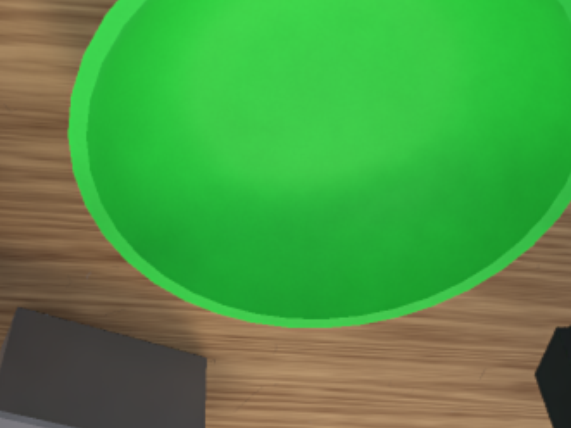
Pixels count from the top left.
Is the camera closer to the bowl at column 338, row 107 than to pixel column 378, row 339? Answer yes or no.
yes
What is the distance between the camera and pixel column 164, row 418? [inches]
7.2 in or so.
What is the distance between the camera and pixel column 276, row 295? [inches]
That's 6.2 in.
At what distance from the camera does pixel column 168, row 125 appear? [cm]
Around 14.2 cm.
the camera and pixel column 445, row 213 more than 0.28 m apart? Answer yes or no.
no
